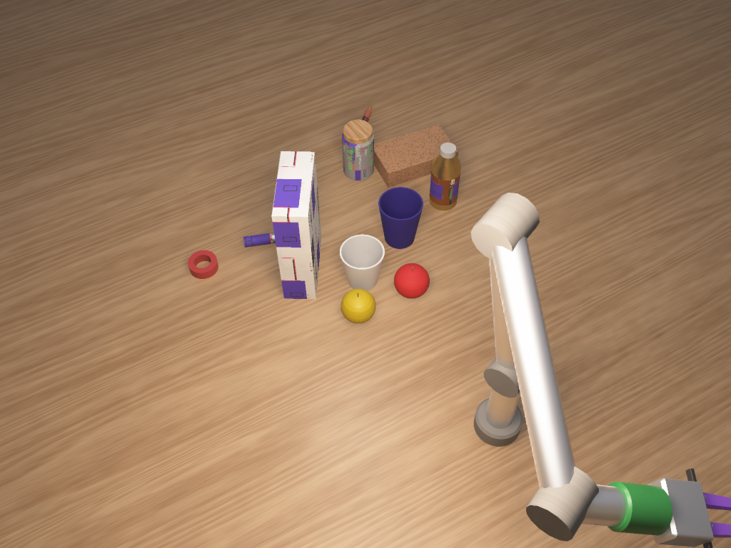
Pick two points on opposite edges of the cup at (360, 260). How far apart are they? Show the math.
Physical size ≈ 9.9 cm
Opposite edges: (356, 288), (364, 234)
Size in the image = √((364 - 356)² + (288 - 234)²) = 55 px
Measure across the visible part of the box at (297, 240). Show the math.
Physical size ≈ 27.0 cm
Opposite edges: (290, 151), (302, 298)
Size in the image = √((302 - 290)² + (298 - 151)²) = 147 px
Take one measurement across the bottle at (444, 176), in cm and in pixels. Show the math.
Physical size ≈ 5.3 cm
Opposite edges: (431, 175), (459, 178)
Size in the image = √((459 - 431)² + (178 - 175)²) = 28 px
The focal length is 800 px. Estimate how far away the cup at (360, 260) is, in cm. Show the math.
Depth = focal length · physical size / size in the image = 800 · 9.9 / 55 = 144.0 cm
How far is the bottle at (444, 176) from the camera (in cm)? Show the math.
Depth = focal length · physical size / size in the image = 800 · 5.3 / 28 = 151.4 cm
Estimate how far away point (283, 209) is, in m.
1.30
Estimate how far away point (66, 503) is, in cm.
124.3
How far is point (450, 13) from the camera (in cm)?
201.2
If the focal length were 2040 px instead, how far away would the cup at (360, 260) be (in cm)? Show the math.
Depth = focal length · physical size / size in the image = 2040 · 9.9 / 55 = 367.2 cm
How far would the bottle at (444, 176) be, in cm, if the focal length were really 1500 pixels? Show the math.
Depth = focal length · physical size / size in the image = 1500 · 5.3 / 28 = 283.9 cm
